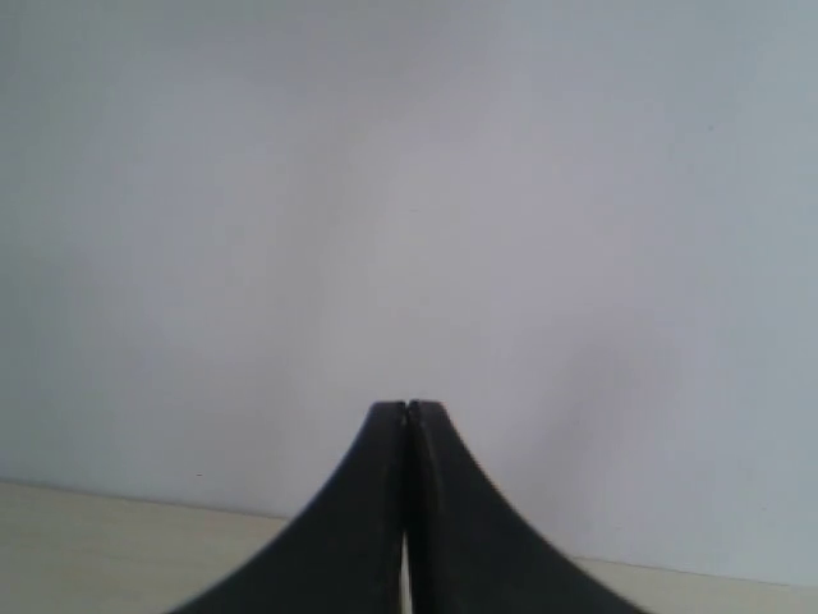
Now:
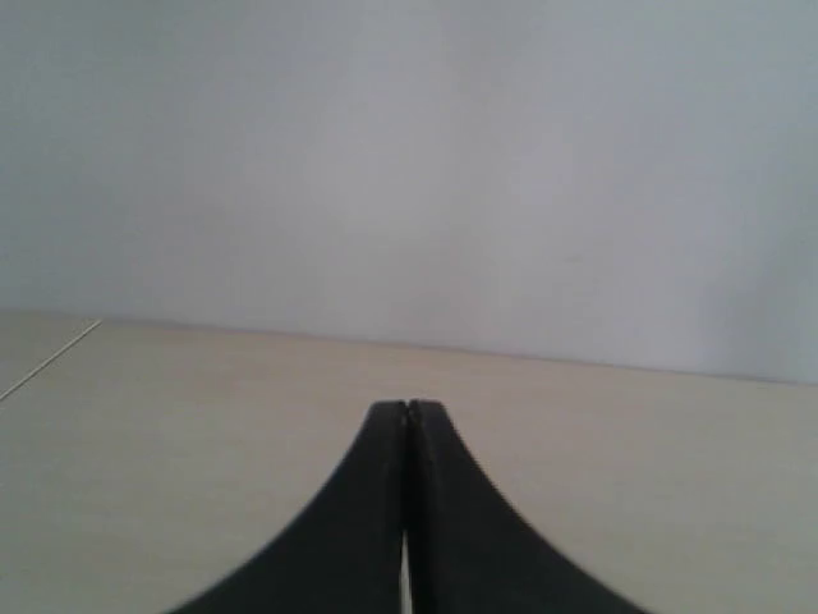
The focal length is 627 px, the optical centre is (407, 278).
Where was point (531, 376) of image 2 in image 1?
hidden
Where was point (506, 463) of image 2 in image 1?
out of view
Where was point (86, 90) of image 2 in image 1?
out of view
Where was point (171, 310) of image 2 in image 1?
out of view
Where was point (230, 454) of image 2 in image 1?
out of view
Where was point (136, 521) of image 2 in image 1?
out of view
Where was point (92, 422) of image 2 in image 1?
out of view
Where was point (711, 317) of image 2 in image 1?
hidden
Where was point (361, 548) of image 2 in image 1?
on the gripper
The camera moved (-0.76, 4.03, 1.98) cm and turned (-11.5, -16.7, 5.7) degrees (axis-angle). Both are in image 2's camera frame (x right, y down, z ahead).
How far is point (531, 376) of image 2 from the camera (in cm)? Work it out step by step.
Match in image 1: hidden, so can't triangulate
Depth by eye: about 54.2 cm
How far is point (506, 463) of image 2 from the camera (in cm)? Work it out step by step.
Match in image 1: out of view, so can't triangulate
Depth by eye: about 42.5 cm
